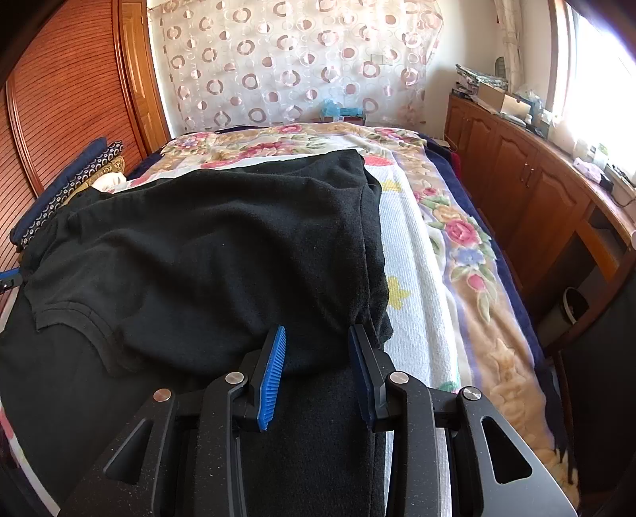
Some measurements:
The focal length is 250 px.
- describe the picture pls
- Two black grippers reach toward a dark garment laid on a bed, with a patterned curtain behind and wooden cabinets along the right.
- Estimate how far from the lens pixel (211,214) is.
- 189 mm.
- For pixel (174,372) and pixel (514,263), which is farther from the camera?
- Pixel (514,263).
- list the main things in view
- bed, black garment, folded cloths, curtain, wooden cabinets, two grippers
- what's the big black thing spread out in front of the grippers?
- a black garment
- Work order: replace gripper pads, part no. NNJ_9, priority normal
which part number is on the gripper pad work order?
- The part number is NNJ_9.
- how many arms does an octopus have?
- eight
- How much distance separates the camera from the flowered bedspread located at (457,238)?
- 552 mm.
